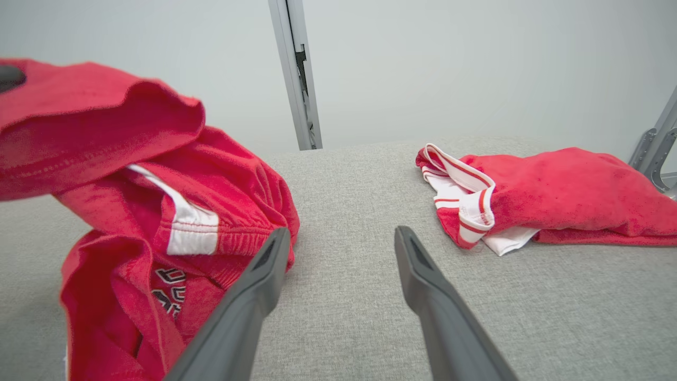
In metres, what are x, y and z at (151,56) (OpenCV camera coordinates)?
(-0.437, -0.314, 0.600)

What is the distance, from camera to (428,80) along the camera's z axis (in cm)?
64.1

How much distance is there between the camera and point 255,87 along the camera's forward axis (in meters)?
0.647

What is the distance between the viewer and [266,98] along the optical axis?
2.174 ft

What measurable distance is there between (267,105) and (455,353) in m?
0.693

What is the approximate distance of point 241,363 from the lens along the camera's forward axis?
0.063 meters

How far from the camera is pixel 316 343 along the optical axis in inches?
6.34

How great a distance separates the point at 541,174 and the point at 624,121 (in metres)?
0.784

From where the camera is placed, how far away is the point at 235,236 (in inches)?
6.03

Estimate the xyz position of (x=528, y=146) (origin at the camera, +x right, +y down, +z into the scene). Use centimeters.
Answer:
(27.5, -6.1, 36.9)

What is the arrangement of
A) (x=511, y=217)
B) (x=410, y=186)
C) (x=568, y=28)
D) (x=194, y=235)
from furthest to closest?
1. (x=568, y=28)
2. (x=410, y=186)
3. (x=511, y=217)
4. (x=194, y=235)

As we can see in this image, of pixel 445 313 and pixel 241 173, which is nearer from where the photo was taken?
pixel 445 313

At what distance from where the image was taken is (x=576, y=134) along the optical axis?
70.3 cm

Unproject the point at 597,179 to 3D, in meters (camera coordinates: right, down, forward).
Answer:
(0.225, -0.009, 0.217)

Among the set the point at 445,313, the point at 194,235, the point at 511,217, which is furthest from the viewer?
the point at 511,217

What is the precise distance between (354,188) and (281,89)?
1.516ft

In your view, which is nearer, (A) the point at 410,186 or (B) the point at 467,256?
(B) the point at 467,256

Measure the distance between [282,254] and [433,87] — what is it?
674 mm

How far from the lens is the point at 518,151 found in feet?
1.165

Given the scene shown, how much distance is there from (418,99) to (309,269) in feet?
1.942

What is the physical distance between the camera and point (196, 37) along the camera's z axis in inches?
23.02

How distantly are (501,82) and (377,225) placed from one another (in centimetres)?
62.0
